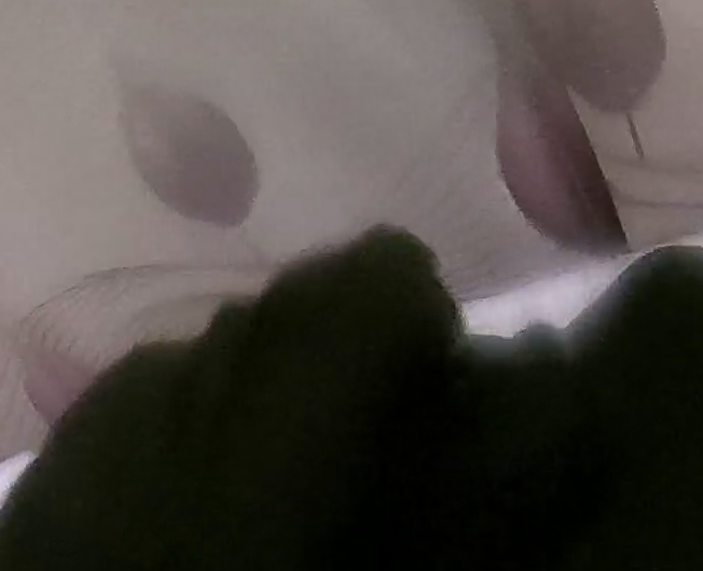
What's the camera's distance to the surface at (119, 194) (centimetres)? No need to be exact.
36 cm

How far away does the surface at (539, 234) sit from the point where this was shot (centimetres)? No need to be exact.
34 cm

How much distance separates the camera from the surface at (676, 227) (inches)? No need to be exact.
12 in

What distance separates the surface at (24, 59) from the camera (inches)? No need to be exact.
13 in

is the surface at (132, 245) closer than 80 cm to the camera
yes

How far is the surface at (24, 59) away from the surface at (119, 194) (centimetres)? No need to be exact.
8 cm

